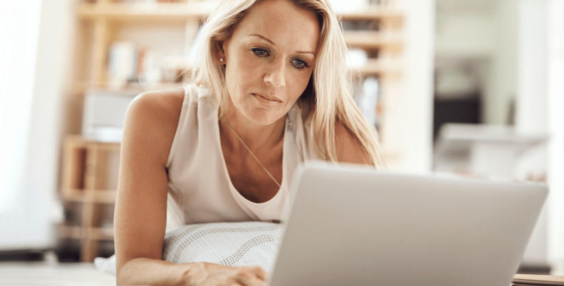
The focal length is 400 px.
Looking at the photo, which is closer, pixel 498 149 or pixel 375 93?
pixel 498 149

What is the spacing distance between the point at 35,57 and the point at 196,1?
1178 millimetres

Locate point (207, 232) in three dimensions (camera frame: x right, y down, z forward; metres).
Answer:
(-0.15, 0.18, 0.81)

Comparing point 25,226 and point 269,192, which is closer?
point 269,192

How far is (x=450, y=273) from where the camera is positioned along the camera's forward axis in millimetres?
495

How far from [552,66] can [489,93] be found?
0.76 meters

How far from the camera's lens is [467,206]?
0.45m

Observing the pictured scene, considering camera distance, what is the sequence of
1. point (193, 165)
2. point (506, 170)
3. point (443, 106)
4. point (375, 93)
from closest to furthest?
point (193, 165) → point (506, 170) → point (375, 93) → point (443, 106)

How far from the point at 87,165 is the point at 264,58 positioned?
2.66m

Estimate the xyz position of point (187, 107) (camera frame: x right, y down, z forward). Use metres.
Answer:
(-0.23, -0.09, 0.99)

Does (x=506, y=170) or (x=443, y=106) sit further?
(x=443, y=106)

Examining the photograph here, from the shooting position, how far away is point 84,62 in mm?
3295

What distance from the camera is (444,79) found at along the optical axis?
3951mm

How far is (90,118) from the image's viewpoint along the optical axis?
281cm

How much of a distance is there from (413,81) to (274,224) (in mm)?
2463

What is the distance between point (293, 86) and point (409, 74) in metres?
2.37

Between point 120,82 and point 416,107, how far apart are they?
222 cm

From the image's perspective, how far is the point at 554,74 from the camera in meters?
3.01

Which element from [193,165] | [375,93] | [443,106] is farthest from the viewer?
[443,106]

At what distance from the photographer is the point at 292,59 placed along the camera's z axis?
878 millimetres

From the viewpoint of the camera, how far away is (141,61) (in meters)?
3.04

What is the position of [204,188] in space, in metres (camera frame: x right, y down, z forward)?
(-0.19, 0.11, 0.98)

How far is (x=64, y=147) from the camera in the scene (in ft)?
10.0
